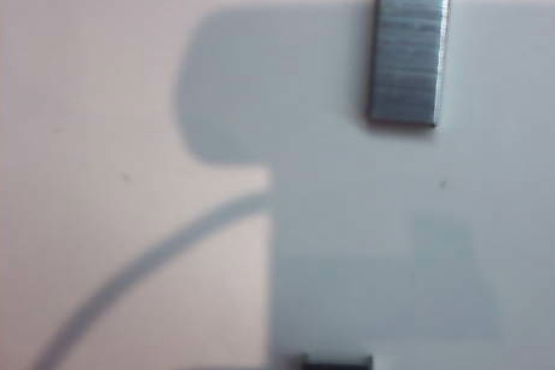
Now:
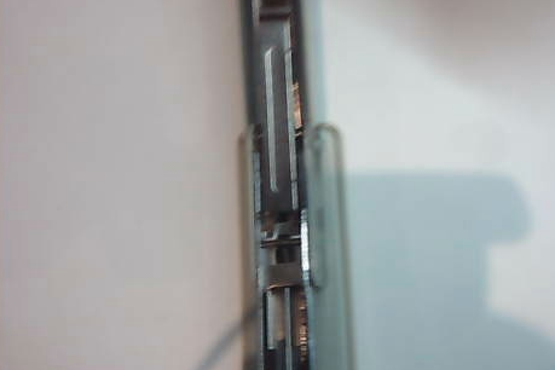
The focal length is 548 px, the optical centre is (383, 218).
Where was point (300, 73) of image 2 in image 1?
out of view
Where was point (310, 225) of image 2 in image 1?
out of view
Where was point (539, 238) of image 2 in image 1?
out of view
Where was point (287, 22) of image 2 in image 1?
out of view
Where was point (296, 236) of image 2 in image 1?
out of view
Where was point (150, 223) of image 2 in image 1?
out of view
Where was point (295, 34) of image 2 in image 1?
out of view
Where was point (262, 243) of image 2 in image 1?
out of view
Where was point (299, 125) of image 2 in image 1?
out of view
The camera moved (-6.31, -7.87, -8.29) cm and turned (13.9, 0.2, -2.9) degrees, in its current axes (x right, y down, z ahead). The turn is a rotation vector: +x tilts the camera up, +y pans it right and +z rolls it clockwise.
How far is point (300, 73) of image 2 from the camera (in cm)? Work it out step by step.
Match in image 1: out of view, so can't triangulate
Estimated depth ~ 17.0 cm
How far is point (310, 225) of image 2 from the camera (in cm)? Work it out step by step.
Match in image 1: out of view, so can't triangulate
Estimated depth ~ 16.7 cm
